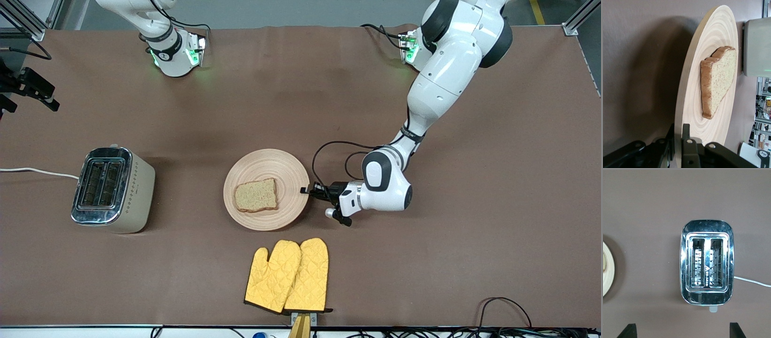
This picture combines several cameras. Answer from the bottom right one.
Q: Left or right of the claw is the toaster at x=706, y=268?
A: Right
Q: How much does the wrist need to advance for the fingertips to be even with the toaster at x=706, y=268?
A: 28.9 centimeters
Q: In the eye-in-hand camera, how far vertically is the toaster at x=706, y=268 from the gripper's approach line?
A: Up by 2.7 centimeters
